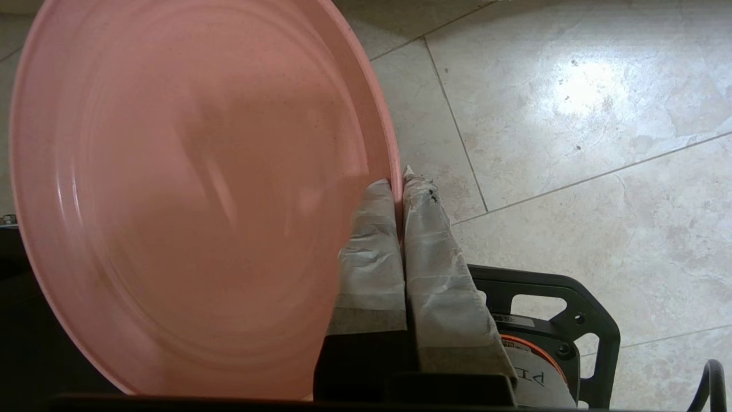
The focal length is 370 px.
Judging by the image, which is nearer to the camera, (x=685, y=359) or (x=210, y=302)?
(x=210, y=302)

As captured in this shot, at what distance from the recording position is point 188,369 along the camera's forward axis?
0.579 ft

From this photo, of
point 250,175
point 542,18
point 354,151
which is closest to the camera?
point 354,151

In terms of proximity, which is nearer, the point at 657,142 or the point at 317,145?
the point at 317,145

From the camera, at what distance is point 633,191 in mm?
615

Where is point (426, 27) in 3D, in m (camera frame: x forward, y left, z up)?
(0.614, -0.097, 0.302)

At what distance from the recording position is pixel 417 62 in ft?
2.071

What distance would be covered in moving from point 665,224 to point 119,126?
767 millimetres

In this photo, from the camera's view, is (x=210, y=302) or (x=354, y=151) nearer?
(x=354, y=151)

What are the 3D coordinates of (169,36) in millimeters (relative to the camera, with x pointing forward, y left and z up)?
(156, 85, 73)

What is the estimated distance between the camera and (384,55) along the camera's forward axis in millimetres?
639

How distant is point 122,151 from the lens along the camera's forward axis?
17.7cm

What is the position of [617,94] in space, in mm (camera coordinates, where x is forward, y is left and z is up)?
(584, -397, 182)

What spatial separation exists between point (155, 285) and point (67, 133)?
8.3 centimetres

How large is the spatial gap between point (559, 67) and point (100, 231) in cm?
64.6

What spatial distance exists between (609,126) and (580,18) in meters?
0.175

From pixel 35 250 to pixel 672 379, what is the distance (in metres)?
0.939

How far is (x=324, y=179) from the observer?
153mm

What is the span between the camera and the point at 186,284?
0.184 metres

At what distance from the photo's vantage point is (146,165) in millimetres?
179

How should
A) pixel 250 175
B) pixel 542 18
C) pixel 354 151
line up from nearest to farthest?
pixel 354 151
pixel 250 175
pixel 542 18

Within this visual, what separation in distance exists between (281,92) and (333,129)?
2.8 cm

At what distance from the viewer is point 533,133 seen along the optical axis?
0.623 metres
